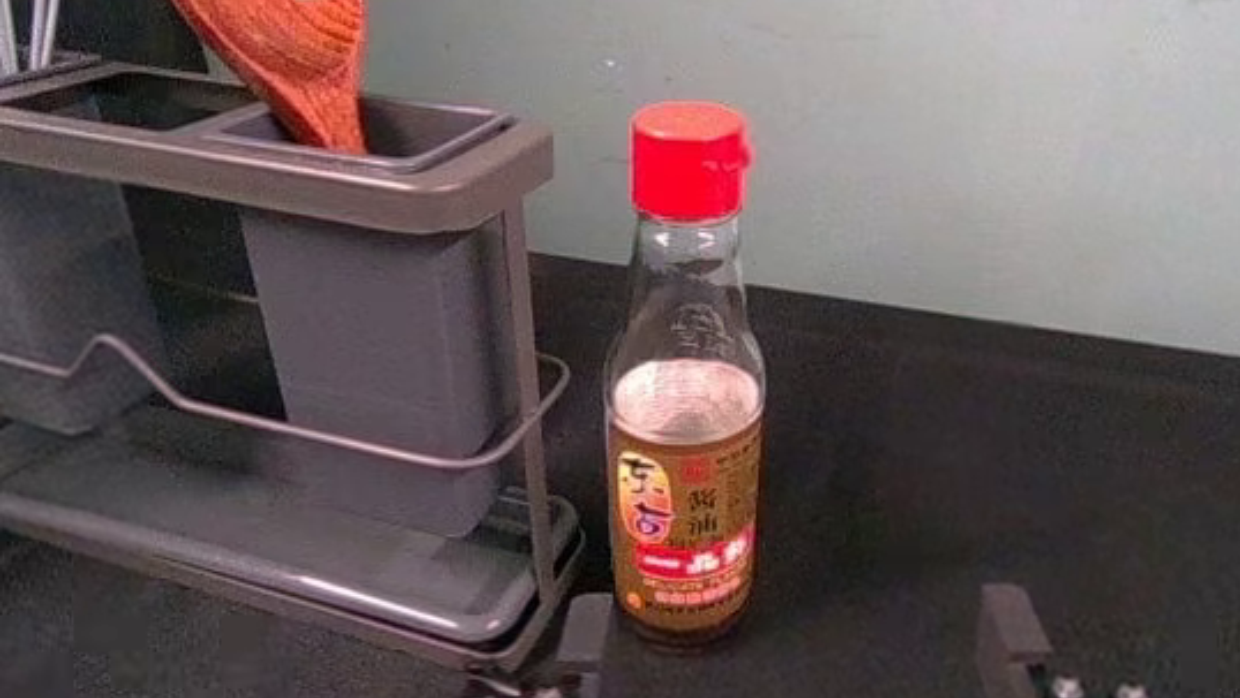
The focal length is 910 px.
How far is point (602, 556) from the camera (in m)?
0.336
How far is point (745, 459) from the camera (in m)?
0.264
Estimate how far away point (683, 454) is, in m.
0.253
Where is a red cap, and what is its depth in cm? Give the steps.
Position in the image: (687, 146)
Endpoints: (632, 161), (750, 161)
Apparent size = 750 - 632 = 118 px
True size: about 3.0 cm
Distance from the camera = focal length * true size / apparent size = 910 * 3.0 / 118 = 23.1 cm
